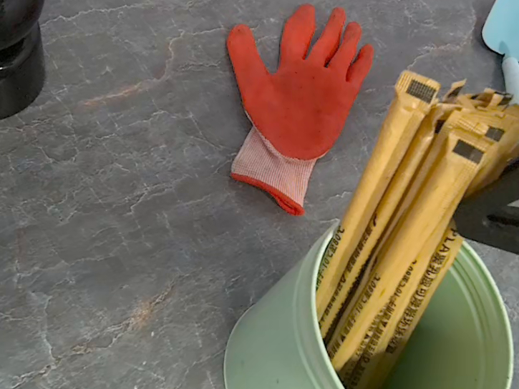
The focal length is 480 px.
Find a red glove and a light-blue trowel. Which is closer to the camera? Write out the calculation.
Red glove: pixel (296, 101), depth ≈ 44.3 cm
Light-blue trowel: pixel (506, 33), depth ≈ 58.2 cm
Compare the depths: 44.3 < 58.2
Answer: red glove
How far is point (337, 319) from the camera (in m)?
0.248
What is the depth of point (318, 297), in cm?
23.7
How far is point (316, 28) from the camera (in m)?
0.508
